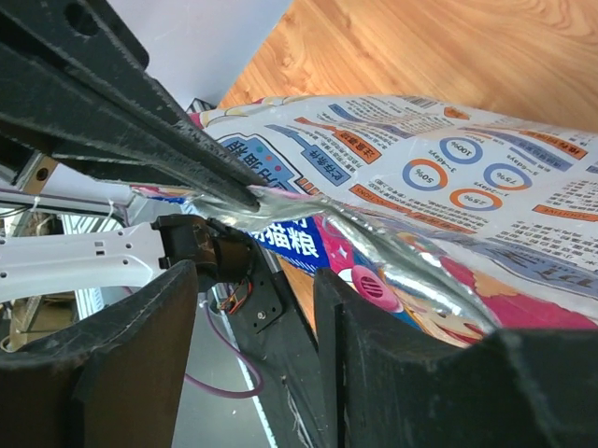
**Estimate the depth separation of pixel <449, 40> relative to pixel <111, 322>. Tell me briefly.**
Pixel <449, 40> is 0.328 m farther back.

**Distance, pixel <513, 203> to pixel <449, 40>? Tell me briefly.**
That's roughly 0.268 m.

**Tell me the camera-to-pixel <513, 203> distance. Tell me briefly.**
It's 0.214 m away.

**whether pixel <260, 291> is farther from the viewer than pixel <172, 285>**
yes

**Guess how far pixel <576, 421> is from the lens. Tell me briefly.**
Pixel <576, 421> sits about 0.031 m away.

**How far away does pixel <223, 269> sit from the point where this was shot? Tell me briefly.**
It's about 0.506 m away.

